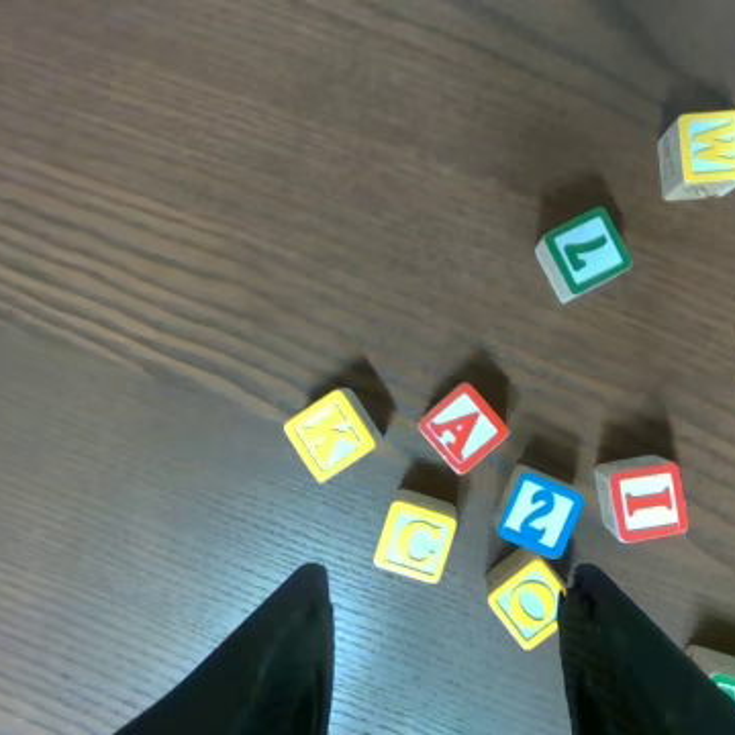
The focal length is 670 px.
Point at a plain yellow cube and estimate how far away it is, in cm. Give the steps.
Pixel: (525, 584)
Edges: (501, 619), (556, 574)
Size in the image = sqrt((556 - 501)^2 + (619 - 574)^2) = 71 px
Real size ≈ 3.1 cm
Depth = focal length * real size / size in the image = 670 * 3.1 / 71 = 29.3 cm
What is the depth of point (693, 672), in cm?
6.3
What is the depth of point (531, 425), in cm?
31.5
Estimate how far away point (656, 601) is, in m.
0.313
